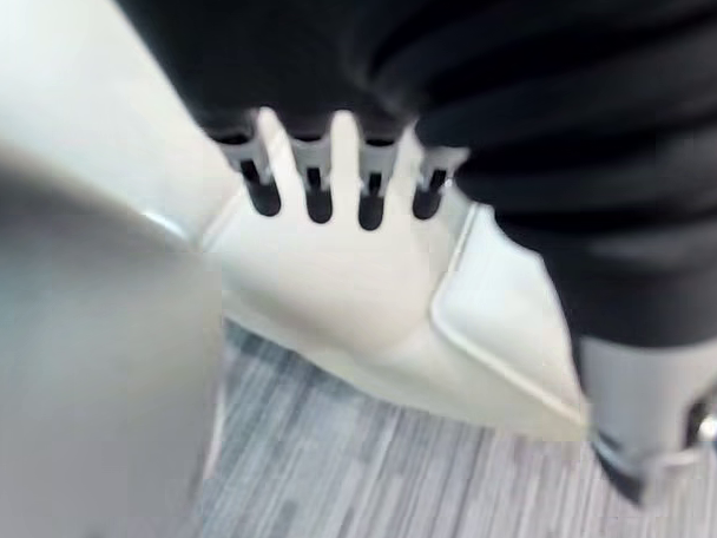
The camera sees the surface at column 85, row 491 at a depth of 0.111 m.
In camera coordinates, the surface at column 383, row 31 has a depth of 0.069 m.
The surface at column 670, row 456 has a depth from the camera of 0.121 m.
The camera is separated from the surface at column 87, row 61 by 0.208 m.
